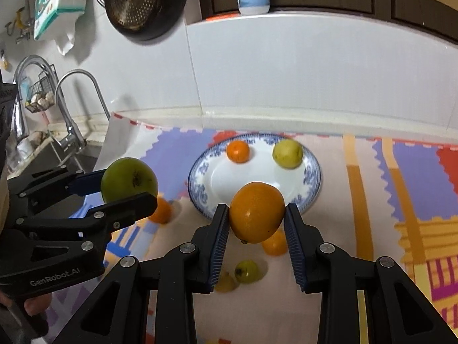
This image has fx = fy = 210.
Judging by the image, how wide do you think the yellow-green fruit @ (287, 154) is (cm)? 4.8
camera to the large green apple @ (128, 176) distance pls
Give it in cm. 12.4
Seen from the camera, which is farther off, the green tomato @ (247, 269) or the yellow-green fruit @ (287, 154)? yellow-green fruit
